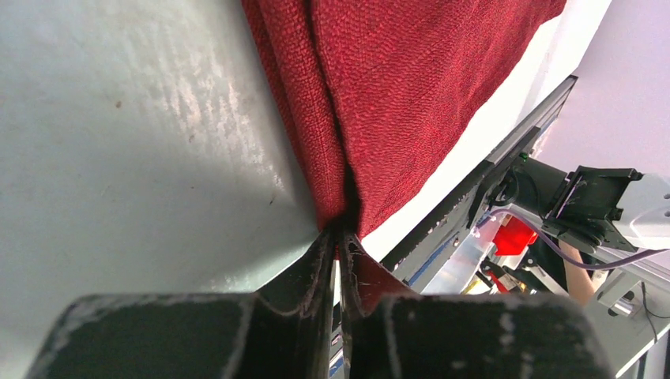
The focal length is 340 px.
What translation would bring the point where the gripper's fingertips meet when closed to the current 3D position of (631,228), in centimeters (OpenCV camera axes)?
(28.8, 1.9, 17.7)

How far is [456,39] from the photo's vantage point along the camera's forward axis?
14.4cm

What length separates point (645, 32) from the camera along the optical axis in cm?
52.4

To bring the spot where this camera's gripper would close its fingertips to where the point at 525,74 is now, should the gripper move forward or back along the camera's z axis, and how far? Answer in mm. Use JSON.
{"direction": "forward", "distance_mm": 156}

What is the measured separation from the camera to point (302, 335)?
50 millimetres

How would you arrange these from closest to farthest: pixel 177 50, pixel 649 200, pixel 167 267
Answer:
pixel 177 50, pixel 167 267, pixel 649 200

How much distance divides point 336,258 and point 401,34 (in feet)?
0.28

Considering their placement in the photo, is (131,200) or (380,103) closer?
(131,200)

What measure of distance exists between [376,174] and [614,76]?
65.9 centimetres

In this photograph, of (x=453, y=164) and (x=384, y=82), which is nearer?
(x=384, y=82)

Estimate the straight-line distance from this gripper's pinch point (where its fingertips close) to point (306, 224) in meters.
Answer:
0.02

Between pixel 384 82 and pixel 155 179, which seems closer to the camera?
pixel 155 179

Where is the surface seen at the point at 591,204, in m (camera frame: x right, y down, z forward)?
(0.276, 0.014, 0.365)

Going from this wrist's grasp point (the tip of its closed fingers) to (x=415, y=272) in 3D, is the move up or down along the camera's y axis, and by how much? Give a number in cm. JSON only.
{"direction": "down", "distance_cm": 6.1}

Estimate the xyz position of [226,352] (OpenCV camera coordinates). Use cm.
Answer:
(-1.0, 1.5, 3.1)

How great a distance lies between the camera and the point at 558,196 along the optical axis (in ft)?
1.32

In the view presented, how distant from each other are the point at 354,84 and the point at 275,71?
29 mm

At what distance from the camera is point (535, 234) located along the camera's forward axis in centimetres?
88.4

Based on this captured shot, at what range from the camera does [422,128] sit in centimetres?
15.3

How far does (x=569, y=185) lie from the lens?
40.0cm

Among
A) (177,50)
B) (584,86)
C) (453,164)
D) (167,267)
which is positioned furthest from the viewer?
(584,86)

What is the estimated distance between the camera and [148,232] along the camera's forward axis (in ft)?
0.27

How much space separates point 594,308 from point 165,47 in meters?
1.12

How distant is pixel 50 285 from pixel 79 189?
0.02 meters

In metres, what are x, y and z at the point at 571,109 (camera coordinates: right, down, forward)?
(0.447, -0.156, 0.639)

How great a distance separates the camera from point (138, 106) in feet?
0.22

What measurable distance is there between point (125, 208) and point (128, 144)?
0.01m
